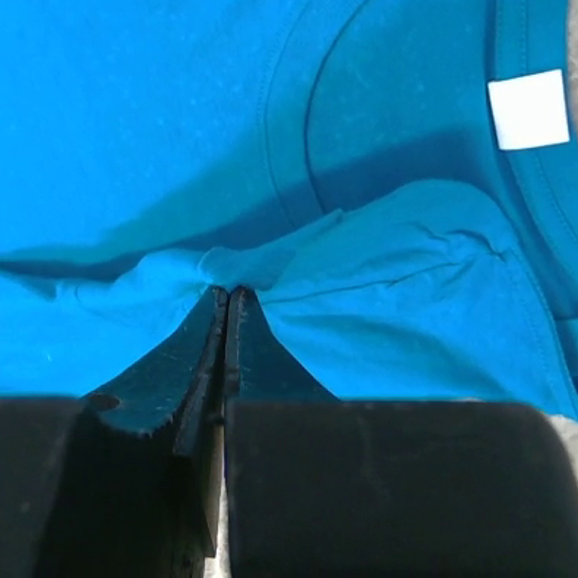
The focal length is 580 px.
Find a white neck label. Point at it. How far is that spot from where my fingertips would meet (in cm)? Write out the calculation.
Where the fingertips would meet: at (231, 295), depth ≈ 14.9 cm
White neck label: at (527, 103), depth ≈ 20.5 cm
Forward = object depth − fingertip depth = 20.5 − 14.9 = 5.6 cm
Right of the fingertips ≈ 10.4 cm
Down from the fingertips ≈ -6.2 cm
Total distance = √(forward² + right² + down²) = √(5.6² + 10.4² + (-6.2)²) = 13.3 cm
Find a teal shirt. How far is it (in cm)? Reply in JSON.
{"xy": [72, 103], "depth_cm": 28.8}
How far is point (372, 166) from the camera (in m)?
0.24
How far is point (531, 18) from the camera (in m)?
0.20
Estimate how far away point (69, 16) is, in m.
0.27
